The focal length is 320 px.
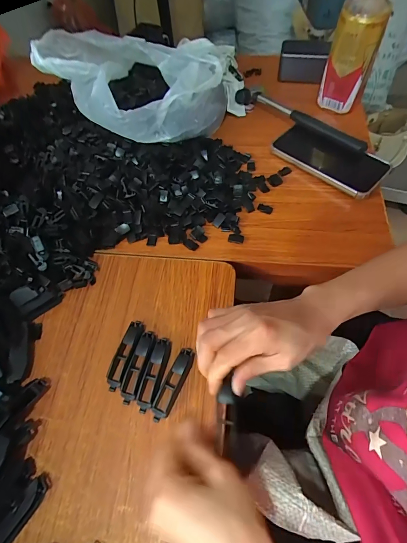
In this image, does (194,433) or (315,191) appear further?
(315,191)

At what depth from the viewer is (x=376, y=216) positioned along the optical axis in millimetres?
436

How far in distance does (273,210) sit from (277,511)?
1.160 feet

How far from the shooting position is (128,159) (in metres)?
0.46

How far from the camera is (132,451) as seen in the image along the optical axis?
31.4 centimetres

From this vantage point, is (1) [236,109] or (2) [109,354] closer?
(2) [109,354]

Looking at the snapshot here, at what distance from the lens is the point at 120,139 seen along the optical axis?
460mm

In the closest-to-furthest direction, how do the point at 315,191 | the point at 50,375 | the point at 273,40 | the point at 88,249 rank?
the point at 50,375, the point at 88,249, the point at 315,191, the point at 273,40

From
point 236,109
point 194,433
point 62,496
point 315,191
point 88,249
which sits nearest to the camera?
point 194,433

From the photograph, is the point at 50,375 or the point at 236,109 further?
the point at 236,109

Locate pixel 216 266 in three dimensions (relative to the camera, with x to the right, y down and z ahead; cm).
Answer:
(1.6, -0.6, 41.2)

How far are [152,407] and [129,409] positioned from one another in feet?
0.08

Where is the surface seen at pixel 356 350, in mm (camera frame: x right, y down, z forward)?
(205, 105, 423)

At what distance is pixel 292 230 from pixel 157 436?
0.985 feet

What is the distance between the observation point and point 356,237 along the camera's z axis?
1.377 feet

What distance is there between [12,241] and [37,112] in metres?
0.26

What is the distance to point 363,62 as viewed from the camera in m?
0.47

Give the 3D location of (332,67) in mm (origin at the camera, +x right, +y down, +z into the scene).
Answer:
(197, -311, 485)

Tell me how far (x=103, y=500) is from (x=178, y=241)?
29.1 cm

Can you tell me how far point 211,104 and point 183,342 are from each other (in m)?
0.36

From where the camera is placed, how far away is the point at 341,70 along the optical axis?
0.48 meters

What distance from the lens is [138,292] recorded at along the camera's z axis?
0.40 metres

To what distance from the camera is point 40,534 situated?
0.939ft
